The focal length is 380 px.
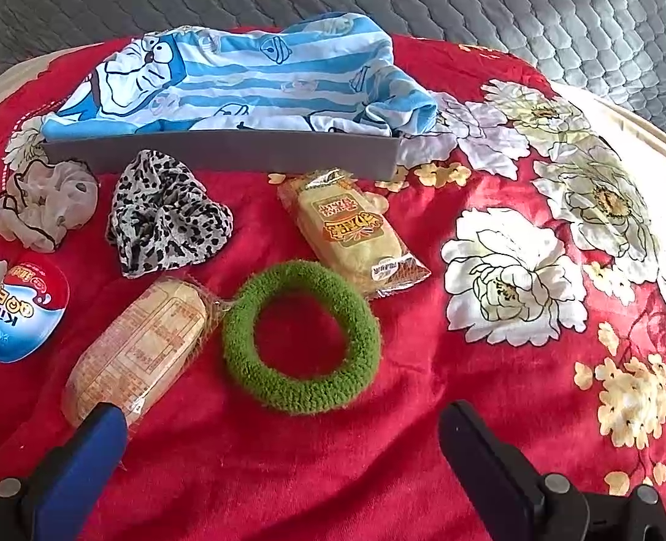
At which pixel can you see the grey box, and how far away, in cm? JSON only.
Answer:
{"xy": [222, 153], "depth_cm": 25.9}

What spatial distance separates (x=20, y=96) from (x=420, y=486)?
0.616 meters

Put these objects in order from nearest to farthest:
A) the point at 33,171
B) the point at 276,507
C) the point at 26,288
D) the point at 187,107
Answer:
the point at 276,507, the point at 26,288, the point at 33,171, the point at 187,107

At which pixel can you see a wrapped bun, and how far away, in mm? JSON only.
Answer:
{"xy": [139, 352], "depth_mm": 149}

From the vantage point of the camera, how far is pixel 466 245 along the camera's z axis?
22.1cm

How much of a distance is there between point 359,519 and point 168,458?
8.6 centimetres

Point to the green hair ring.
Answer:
(302, 337)

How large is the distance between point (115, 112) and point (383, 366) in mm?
357

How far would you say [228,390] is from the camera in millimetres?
165

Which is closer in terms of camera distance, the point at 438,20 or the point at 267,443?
the point at 267,443

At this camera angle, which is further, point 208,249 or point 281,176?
point 281,176

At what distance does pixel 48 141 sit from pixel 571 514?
378mm

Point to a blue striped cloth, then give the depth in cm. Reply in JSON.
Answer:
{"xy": [240, 79], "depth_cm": 36.4}

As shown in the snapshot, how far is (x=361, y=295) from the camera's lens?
0.177 m

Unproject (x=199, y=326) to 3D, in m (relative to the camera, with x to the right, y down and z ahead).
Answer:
(-0.062, 0.026, 0.166)

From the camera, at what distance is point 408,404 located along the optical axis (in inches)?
6.62

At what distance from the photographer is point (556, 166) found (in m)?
0.305

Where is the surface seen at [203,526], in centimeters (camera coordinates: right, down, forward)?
(-4.9, 10.2, 11.8)

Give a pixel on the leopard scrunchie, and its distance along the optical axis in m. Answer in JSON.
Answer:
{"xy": [164, 220], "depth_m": 0.192}

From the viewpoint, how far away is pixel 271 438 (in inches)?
5.83

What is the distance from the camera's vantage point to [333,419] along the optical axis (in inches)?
6.11

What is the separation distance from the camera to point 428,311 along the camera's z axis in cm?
19.7
